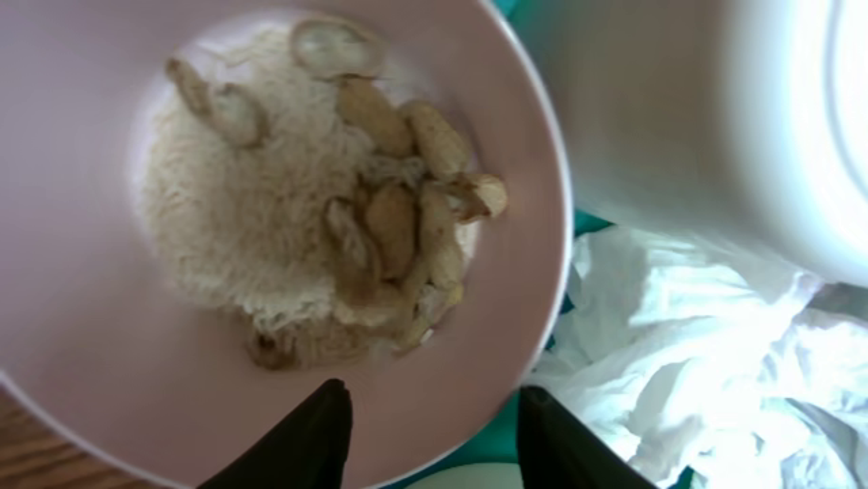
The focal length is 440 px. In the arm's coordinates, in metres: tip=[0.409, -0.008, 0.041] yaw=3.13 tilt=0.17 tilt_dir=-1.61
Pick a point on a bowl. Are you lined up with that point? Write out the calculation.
Bowl: at (128, 367)
Going straight down, the gripper lands at: (431, 357)
Error right in the image ~ -0.074 m
Error up in the image ~ -0.001 m
Image right, in the arm's axes = (cos(yaw), sin(yaw)) = (cos(3.13), sin(3.13)) = (-1.000, 0.012)
Image up, in the arm's axes = (-sin(yaw), cos(yaw)) = (-0.012, -1.000)
Move = error right * image right + error up * image up = -0.074 * (-1.000, 0.012) + (-0.001) * (-0.012, -1.000) = (0.074, 0.000) m
New position = tip + move = (0.409, -0.008) + (0.074, 0.000) = (0.483, -0.008) m
Distance to move = sqrt(0.074**2 + 0.000**2) = 0.074 m
Lined up (within 0.02 m)? 0.074 >= 0.02, so no
